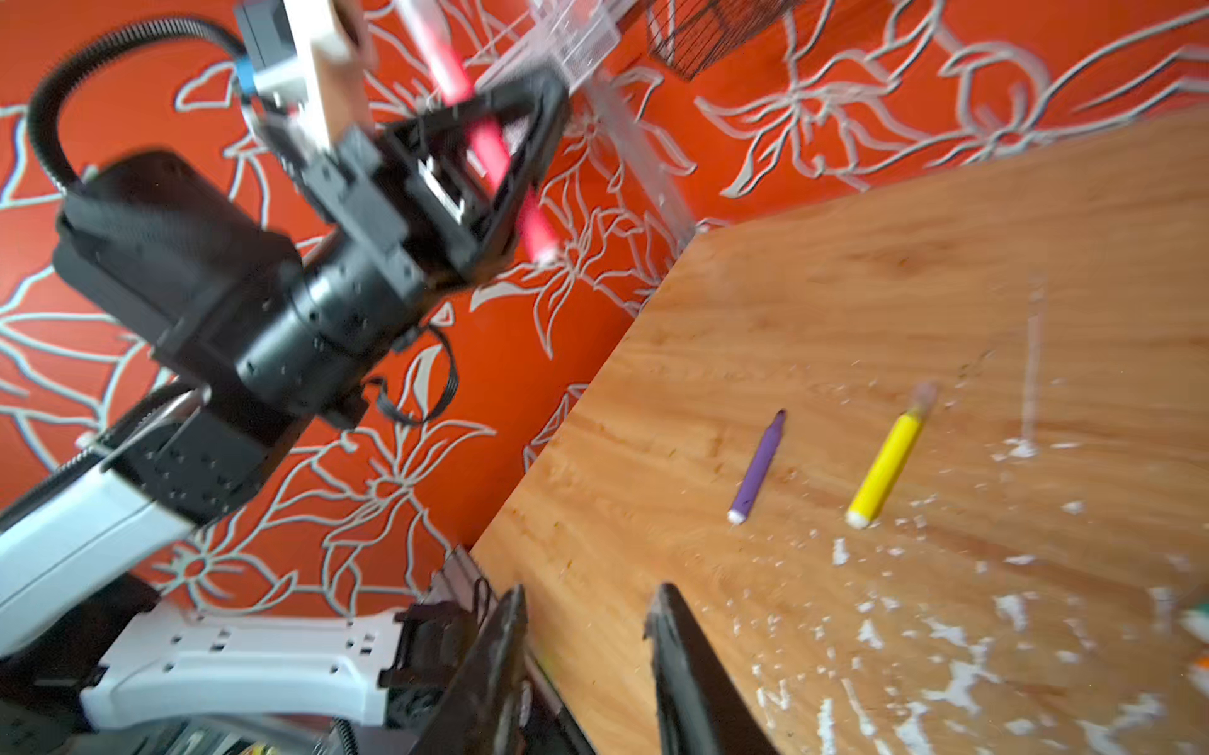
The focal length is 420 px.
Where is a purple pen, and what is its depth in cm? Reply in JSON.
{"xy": [770, 441], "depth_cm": 42.5}
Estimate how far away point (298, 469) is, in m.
0.58
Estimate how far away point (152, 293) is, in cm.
19.1
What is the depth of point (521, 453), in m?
0.75
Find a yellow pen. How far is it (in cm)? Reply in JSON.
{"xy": [871, 496], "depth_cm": 32.9}
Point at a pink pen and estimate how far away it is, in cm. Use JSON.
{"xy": [455, 92], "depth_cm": 18.6}
